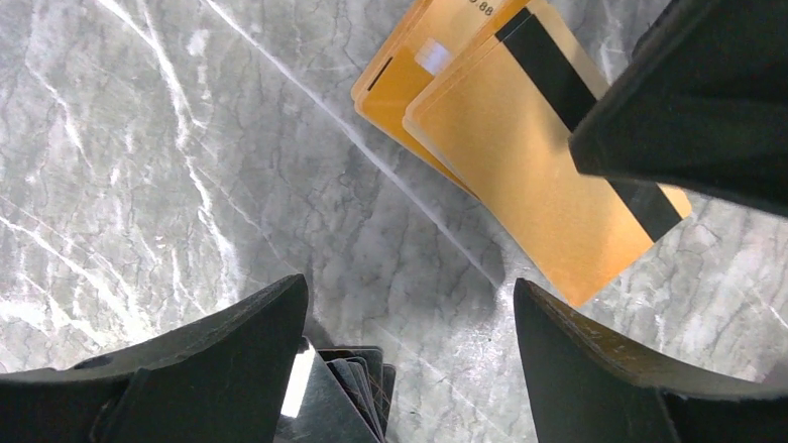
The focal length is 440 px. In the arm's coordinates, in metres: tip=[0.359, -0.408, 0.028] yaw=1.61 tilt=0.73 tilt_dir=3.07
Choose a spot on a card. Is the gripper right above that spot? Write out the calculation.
Card: at (497, 117)
Going straight down, the gripper lands at: (407, 278)
Offset right in the image: about 0.027 m
Offset up in the image: about 0.056 m
Image right, in the arm's axes = (cos(yaw), sin(yaw)) = (cos(1.61), sin(1.61)) = (-0.039, 0.999)
Image up, in the arm's axes = (-sin(yaw), cos(yaw)) = (-0.999, -0.039)
Move = offset right * image right + offset up * image up = 0.027 * (-0.039, 0.999) + 0.056 * (-0.999, -0.039) = (-0.057, 0.025) m
Target = tip + move = (0.359, -0.408) + (-0.057, 0.025) = (0.302, -0.383) m
Distance to move = sqrt((-0.057)^2 + 0.025^2) = 0.062 m
Lined up (within 0.02 m)? 0.062 >= 0.02, so no
